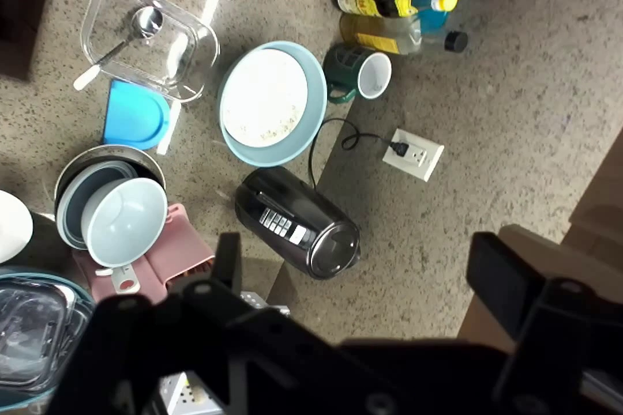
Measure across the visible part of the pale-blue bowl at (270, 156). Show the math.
Real span: about 21.3 cm
Edge pixels: (266, 43), (279, 165)
Span in pixels = sqrt((279 - 266)^2 + (165 - 43)^2) = 123 px
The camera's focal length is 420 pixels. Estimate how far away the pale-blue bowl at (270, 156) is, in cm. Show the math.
Depth = focal length * real span / span in pixels = 420 * 21.3 / 123 = 72.7 cm
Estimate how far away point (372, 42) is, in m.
0.802
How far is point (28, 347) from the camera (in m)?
0.644
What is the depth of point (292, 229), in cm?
70.0
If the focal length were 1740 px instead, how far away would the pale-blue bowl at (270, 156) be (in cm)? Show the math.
Depth = focal length * real span / span in pixels = 1740 * 21.3 / 123 = 301.3 cm
